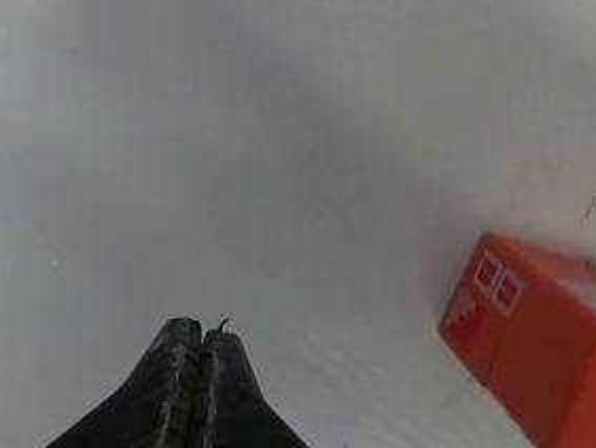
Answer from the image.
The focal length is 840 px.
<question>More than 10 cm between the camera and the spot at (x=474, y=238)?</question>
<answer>Yes</answer>
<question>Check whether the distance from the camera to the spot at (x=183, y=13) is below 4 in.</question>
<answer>No</answer>
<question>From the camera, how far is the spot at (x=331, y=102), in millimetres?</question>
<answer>Close to 192 mm.</answer>
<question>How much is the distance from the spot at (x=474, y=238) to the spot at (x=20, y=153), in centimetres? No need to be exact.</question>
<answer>Best guess: 11 cm.</answer>
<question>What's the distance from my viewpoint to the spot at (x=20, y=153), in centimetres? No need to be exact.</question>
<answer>About 18 cm from the camera.</answer>
